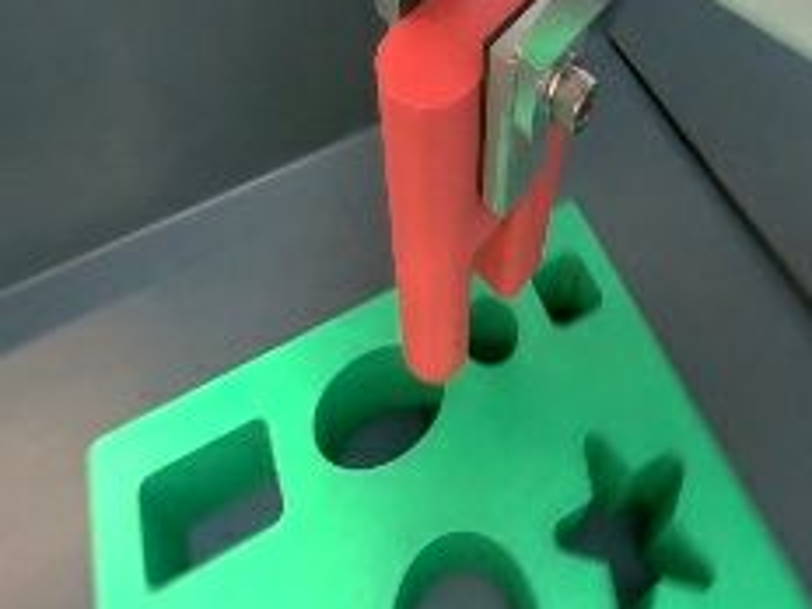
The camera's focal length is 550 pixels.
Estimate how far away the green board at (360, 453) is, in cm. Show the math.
Actual size ≈ 25.0 cm
Endpoints: (92, 453), (719, 453)
Size in the image = 719 - 92 = 627 px
Distance from the camera = focal length × actual size / size in the image = 550 × 25.0 / 627 = 21.9 cm
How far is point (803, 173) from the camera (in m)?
0.296
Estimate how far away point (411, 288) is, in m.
0.154
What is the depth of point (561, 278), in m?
0.267
